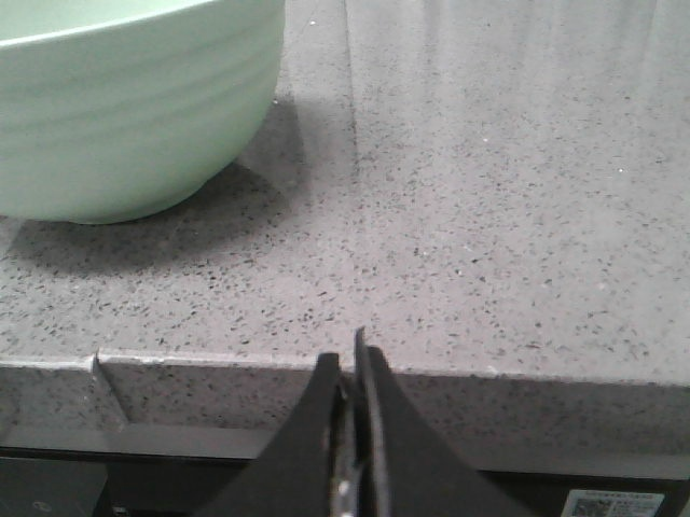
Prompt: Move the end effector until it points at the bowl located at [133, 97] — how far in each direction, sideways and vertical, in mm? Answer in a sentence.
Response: Move 74 mm to the left and 55 mm up to align with the bowl.

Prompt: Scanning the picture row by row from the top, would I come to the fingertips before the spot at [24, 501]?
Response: Yes.

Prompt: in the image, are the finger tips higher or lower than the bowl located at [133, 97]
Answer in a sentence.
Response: The finger tips are lower in the image.

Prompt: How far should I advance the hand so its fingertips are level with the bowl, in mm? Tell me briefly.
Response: Around 87 mm to go.

